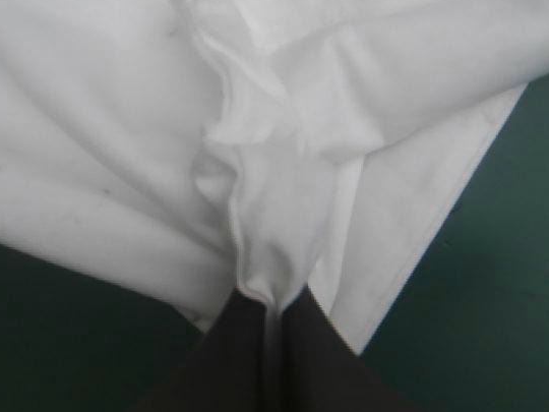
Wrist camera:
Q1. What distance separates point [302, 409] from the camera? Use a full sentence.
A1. The depth of point [302, 409] is 0.073 m.

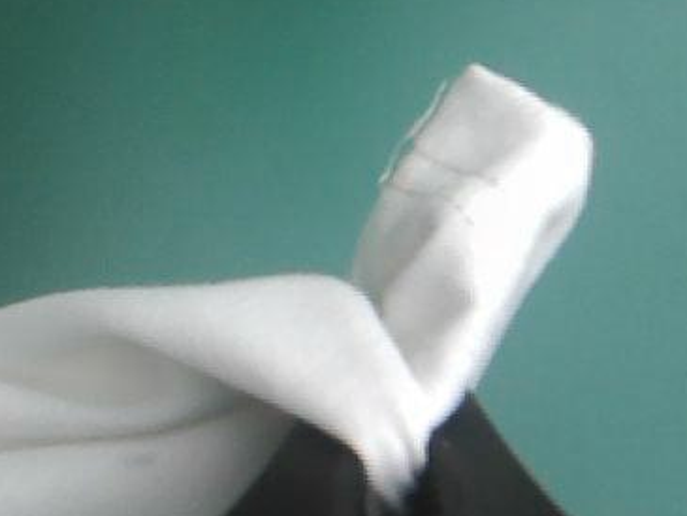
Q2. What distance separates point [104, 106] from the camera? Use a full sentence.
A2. The depth of point [104, 106] is 0.320 m.

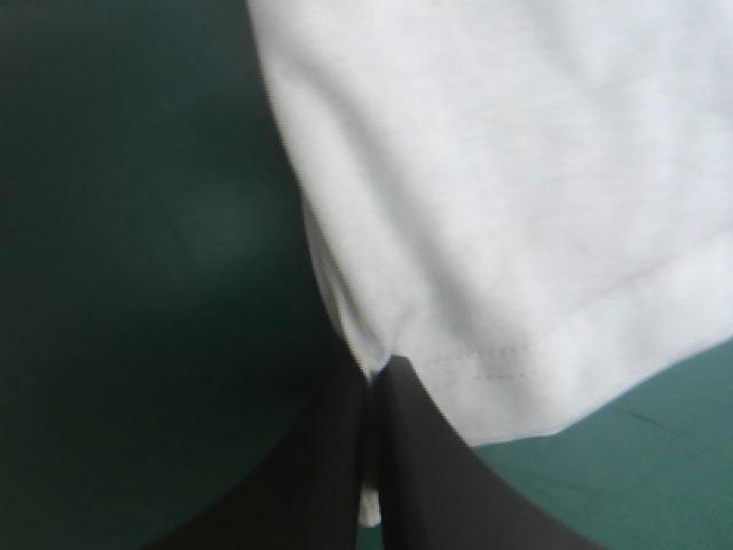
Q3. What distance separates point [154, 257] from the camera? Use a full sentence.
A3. The depth of point [154, 257] is 0.118 m.

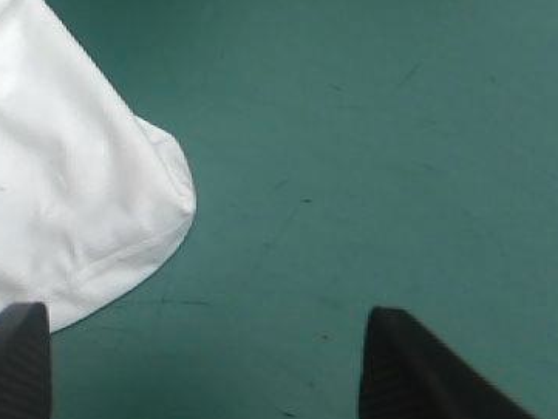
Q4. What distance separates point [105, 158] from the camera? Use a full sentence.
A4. The depth of point [105, 158] is 0.320 m.

